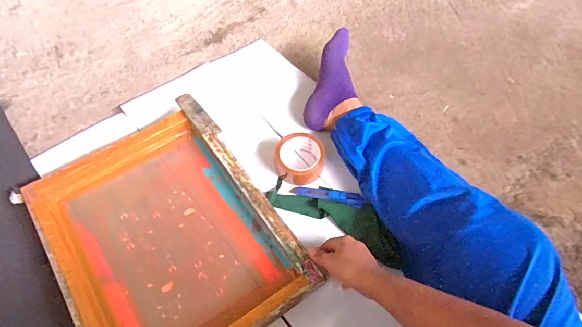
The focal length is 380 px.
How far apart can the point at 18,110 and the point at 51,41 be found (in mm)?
215

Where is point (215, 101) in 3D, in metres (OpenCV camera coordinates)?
(-0.170, -0.140, 0.844)

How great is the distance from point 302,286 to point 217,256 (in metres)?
0.172

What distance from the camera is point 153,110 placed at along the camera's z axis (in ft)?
2.770

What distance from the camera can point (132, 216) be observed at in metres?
0.715

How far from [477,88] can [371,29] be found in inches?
11.72

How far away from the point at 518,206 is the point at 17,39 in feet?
3.982

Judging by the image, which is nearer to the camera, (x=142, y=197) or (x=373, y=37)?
(x=142, y=197)

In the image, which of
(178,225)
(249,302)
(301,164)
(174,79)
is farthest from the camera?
(174,79)

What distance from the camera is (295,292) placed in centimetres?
60.3

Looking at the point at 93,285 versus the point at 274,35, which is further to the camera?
the point at 274,35

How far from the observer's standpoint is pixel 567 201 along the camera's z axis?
0.728m

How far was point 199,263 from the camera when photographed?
679 mm

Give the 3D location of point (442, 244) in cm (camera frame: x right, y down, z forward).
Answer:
(23.1, 12.4, 57.4)

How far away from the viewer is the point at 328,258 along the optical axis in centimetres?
59.0

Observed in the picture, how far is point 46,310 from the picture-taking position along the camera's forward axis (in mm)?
662

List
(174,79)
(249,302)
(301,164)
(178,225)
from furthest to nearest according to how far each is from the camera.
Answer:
(174,79)
(301,164)
(178,225)
(249,302)

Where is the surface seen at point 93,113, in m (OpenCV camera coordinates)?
(-0.447, -0.112, 0.850)

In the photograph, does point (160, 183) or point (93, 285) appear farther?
point (160, 183)

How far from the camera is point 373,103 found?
85.7 cm

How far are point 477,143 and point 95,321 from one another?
0.788 metres

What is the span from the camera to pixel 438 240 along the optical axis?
58.0cm

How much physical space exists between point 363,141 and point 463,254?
26.0cm
